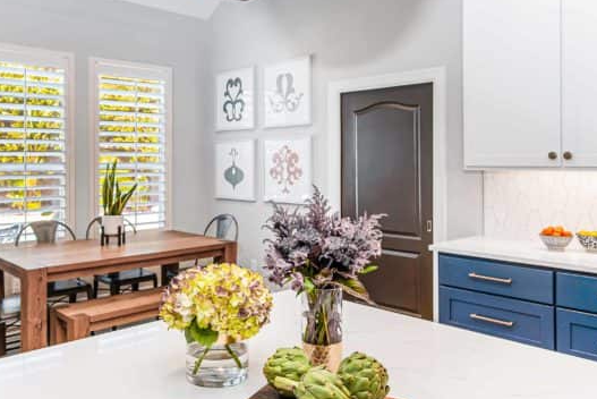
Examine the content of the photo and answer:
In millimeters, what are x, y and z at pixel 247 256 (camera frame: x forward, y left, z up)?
(5239, 499, -542)

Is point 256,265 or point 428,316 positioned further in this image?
point 256,265

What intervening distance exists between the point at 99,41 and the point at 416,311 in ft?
11.7

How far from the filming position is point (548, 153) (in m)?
3.02

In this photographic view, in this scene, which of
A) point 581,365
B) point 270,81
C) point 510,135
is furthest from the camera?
point 270,81

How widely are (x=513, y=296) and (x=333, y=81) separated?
2.25 meters

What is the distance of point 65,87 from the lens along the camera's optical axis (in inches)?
183

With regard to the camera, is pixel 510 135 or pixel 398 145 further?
pixel 398 145

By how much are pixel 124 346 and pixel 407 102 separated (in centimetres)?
297

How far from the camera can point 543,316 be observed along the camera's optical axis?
281 cm

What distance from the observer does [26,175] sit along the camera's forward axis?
4436mm

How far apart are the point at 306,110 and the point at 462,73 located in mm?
1446

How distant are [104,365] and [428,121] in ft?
9.81

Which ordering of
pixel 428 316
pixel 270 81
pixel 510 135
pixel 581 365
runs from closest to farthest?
pixel 581 365
pixel 510 135
pixel 428 316
pixel 270 81

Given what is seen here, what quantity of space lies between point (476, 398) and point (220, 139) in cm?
462

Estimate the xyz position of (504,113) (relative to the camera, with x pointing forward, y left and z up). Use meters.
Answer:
(3.18, -1.15, 0.48)

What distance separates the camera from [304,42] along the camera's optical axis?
15.3 feet

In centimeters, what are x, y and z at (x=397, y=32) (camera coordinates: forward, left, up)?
(401, -70, 120)

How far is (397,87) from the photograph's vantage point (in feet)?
13.2

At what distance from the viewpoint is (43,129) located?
4.52 meters

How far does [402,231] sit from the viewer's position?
13.1 feet

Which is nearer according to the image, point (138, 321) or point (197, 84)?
point (138, 321)

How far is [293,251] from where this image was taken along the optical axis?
3.85 ft
